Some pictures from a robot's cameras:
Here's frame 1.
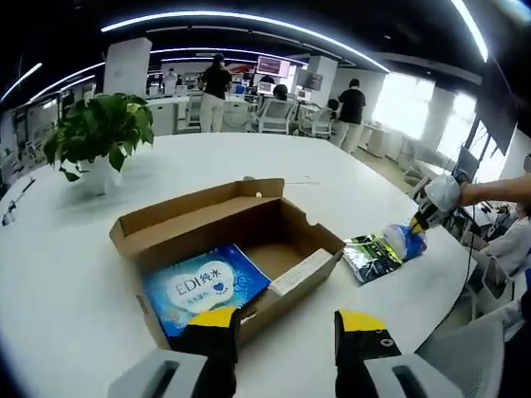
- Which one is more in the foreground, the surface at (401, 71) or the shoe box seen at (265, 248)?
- the shoe box seen at (265, 248)
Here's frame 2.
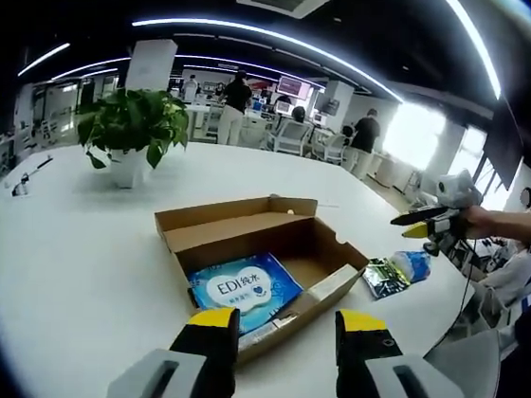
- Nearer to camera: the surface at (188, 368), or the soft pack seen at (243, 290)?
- the surface at (188, 368)
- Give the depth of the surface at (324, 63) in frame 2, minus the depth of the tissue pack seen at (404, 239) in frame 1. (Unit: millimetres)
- 3646 millimeters
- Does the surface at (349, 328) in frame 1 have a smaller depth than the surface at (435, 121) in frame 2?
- yes
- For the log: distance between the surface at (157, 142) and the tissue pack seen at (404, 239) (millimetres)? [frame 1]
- 1052 millimeters
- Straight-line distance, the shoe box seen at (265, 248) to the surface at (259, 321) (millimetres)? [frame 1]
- 173 millimeters
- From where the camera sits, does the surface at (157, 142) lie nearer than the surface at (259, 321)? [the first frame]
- no
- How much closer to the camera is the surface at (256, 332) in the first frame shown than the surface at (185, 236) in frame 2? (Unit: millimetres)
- 85 millimeters
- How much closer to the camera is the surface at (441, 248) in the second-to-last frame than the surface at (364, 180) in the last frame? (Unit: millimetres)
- 3459 millimeters
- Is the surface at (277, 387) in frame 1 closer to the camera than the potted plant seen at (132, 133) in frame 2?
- yes
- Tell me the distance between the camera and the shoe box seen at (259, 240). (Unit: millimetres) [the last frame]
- 342 millimeters
